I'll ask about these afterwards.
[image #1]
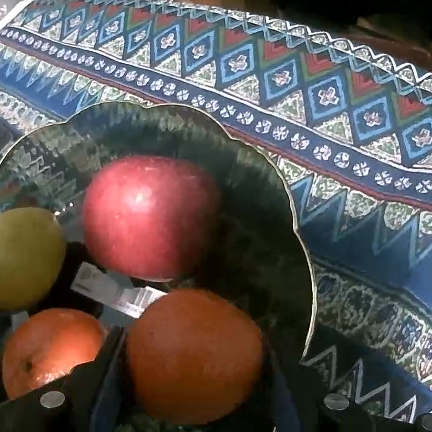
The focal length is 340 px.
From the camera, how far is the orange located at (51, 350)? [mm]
141 mm
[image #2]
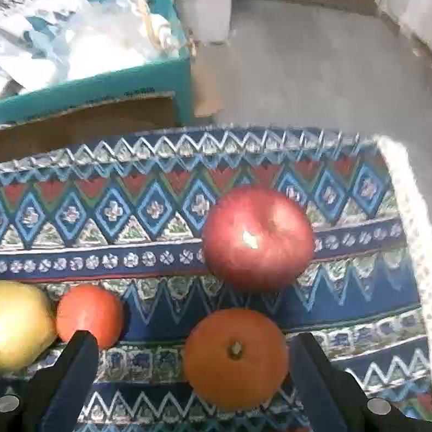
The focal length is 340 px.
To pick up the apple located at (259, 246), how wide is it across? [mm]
69 mm
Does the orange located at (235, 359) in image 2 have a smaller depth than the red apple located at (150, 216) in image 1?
Nope
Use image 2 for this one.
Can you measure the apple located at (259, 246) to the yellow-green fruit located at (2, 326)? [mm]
167 mm
